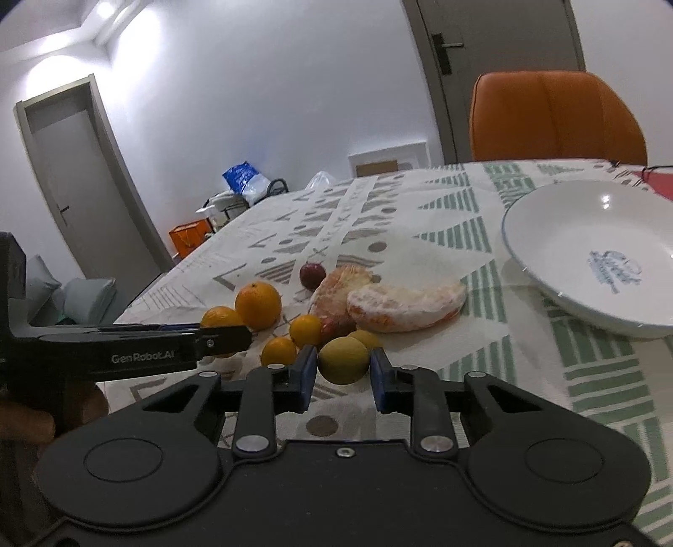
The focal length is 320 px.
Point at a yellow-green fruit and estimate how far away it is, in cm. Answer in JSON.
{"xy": [342, 357], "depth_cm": 12.7}
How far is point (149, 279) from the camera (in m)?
2.486
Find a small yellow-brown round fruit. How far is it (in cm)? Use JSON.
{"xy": [305, 329], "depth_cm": 21.8}
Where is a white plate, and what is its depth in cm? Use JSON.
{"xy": [594, 242], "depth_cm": 21.4}
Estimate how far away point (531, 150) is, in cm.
59.1
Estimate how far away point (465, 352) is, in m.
0.181
